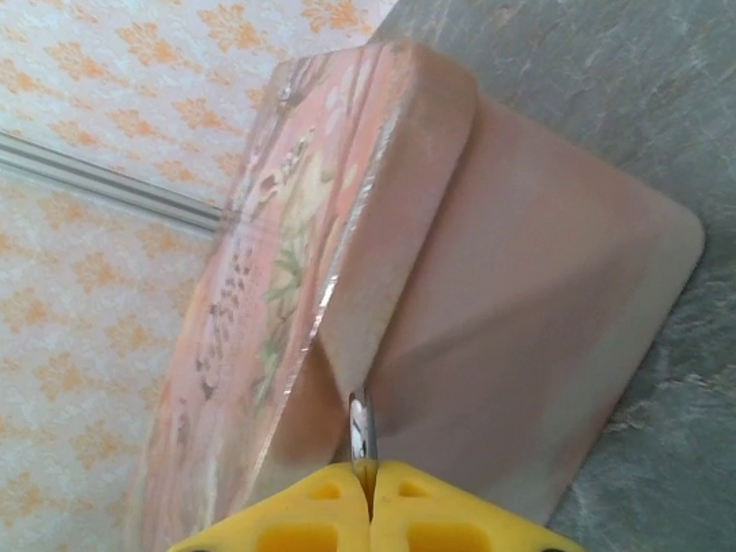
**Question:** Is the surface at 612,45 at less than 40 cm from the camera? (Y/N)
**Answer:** Y.

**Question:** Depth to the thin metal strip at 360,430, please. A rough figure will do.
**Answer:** ~10 cm.

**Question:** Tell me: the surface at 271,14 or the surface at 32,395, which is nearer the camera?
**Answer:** The surface at 271,14.

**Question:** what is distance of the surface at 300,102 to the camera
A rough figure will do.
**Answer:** ~17 cm.

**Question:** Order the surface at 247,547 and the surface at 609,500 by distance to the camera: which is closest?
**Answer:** The surface at 247,547.

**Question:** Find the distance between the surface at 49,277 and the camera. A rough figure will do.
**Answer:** ~68 cm.

